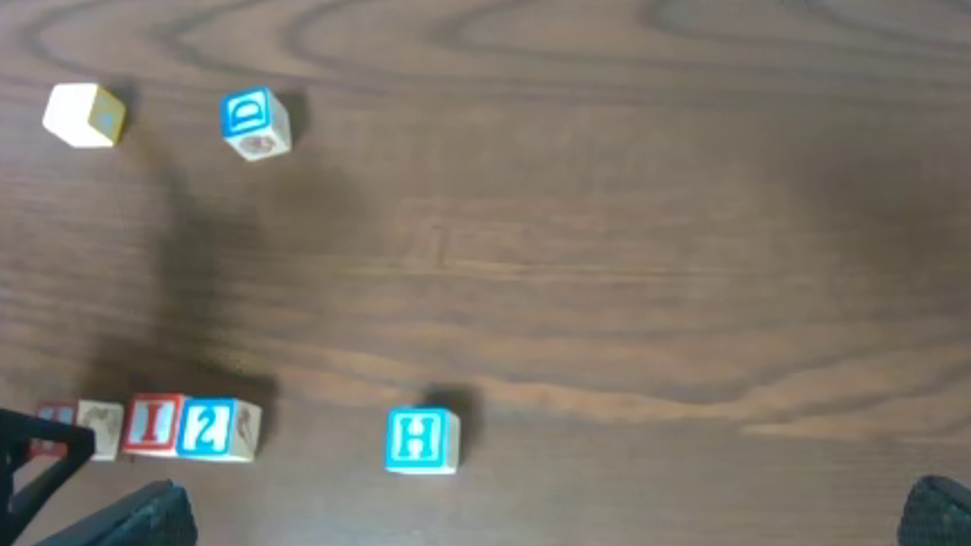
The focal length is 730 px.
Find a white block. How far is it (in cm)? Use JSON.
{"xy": [252, 108], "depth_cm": 43.8}
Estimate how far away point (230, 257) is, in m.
0.442
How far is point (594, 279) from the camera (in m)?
0.410
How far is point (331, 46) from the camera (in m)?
0.484
